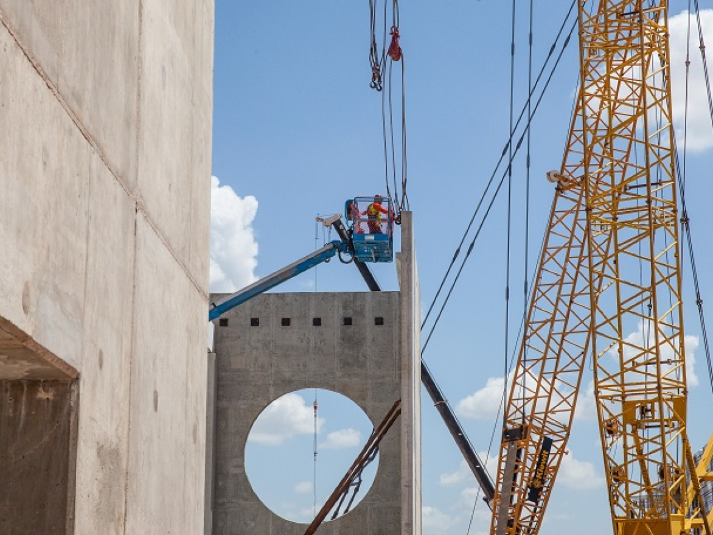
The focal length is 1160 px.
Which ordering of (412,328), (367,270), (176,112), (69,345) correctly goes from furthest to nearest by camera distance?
(367,270) > (412,328) > (176,112) > (69,345)

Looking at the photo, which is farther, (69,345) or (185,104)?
(185,104)

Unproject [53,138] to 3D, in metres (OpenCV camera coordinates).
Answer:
(-1.24, -0.53, 4.74)

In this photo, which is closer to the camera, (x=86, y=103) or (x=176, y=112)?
(x=86, y=103)

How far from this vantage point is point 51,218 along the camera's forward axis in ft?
15.4

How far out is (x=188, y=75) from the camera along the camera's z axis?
23.9 ft

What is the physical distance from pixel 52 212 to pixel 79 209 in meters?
0.35

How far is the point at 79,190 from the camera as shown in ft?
16.6

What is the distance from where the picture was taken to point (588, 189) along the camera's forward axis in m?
29.6

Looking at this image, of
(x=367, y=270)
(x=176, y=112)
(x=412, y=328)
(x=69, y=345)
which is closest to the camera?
(x=69, y=345)

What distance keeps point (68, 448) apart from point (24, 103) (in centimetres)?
152

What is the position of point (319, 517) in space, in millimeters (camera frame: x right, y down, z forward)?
(-823, 5486, 25482)

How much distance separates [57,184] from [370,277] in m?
24.6

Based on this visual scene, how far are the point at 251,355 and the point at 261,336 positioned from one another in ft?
1.67

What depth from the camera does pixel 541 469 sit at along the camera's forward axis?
31.3m

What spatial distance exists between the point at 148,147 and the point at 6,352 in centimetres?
181

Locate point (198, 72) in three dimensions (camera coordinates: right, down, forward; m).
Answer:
(-1.04, -1.28, 7.62)

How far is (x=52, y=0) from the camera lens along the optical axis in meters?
4.73

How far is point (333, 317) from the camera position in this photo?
27.3 meters

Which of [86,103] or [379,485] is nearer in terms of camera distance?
[86,103]

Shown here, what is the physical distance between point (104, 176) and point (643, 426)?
2391cm

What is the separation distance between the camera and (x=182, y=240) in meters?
7.10

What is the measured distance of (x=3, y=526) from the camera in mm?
4954
